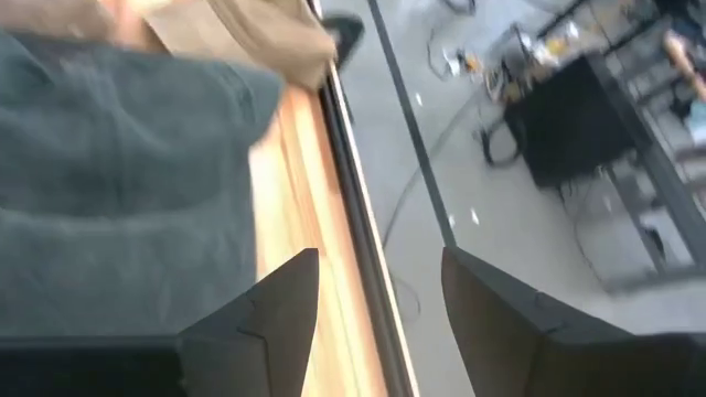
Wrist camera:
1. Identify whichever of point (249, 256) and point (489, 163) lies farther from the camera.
Point (489, 163)
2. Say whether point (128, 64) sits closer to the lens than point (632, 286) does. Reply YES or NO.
YES
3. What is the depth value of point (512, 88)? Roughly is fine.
Around 2.4 meters
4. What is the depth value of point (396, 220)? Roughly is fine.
Around 1.6 meters
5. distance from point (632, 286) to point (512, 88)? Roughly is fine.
Around 1.4 meters
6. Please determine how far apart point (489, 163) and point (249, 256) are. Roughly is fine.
Around 2.1 meters
